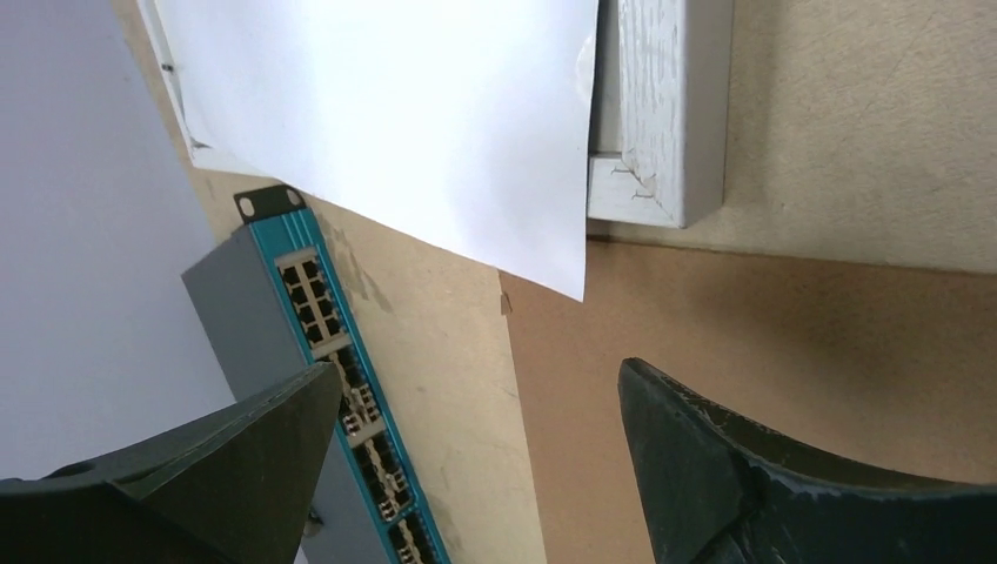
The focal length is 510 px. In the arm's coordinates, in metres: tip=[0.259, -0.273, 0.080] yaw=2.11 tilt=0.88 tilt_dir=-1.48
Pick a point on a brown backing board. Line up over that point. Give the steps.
Brown backing board: pixel (842, 349)
Where the gripper would land: (610, 301)
Gap right in the image ≈ 0.072 m
Gap up in the image ≈ 0.014 m, after correcting for the viewing angle (in raw pixels, the point is below the landing spot)
Image right, in the arm's axes = (cos(yaw), sin(yaw)) = (cos(2.11), sin(2.11)) = (-0.513, 0.858)
Image up, in the arm's axes = (-sin(yaw), cos(yaw)) = (-0.858, -0.513)
Move = gap right × image right + gap up × image up = 0.072 × (-0.513, 0.858) + 0.014 × (-0.858, -0.513) = (-0.049, 0.055) m
New position = tip + move = (0.259, -0.273) + (-0.049, 0.055) = (0.210, -0.218) m
Length of the move = √((-0.049)² + 0.055²) = 0.074 m
Already lined up (within 0.02 m)? 0.074 ≥ 0.02, so no
